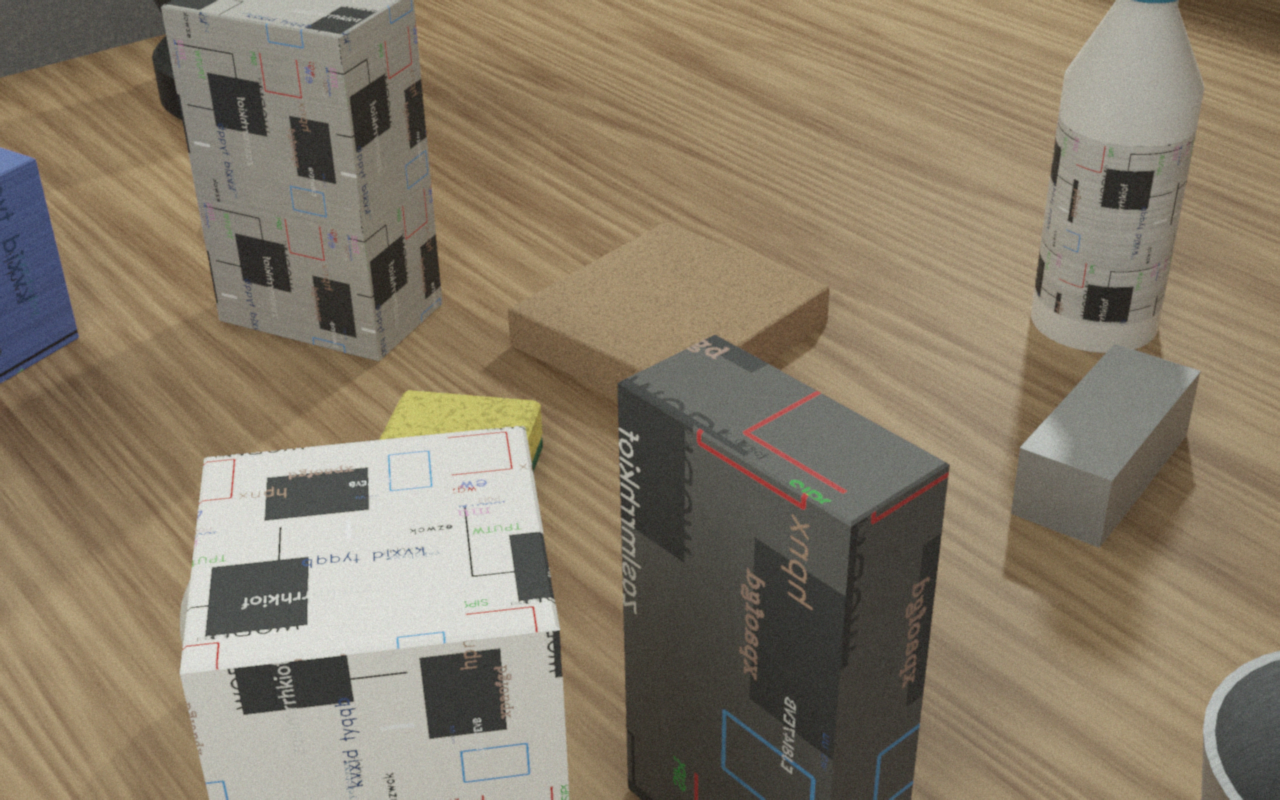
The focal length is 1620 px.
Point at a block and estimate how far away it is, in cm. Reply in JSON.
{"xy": [1104, 444], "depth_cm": 65.1}
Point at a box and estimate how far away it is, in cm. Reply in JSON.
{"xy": [664, 307], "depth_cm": 76.8}
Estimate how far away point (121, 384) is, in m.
0.760
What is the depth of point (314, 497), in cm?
34.5
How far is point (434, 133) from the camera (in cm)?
98.7
